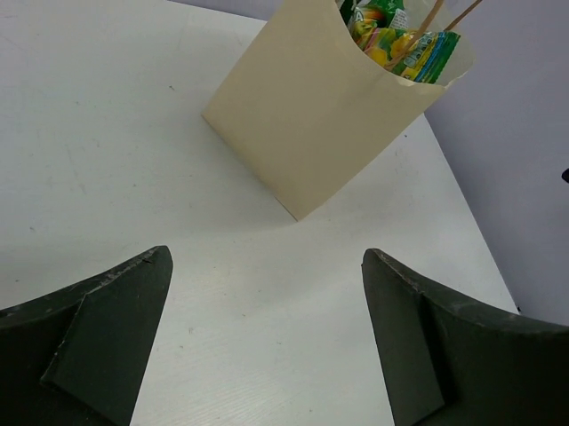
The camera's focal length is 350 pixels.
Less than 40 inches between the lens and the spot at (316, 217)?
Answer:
yes
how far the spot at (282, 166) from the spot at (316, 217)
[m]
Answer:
0.118 meters
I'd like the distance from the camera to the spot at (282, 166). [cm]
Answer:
45.0 centimeters
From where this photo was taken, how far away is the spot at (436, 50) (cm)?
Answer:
32.5 centimeters
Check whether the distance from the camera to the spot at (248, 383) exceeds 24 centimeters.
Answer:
yes
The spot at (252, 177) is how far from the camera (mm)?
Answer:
503 millimeters
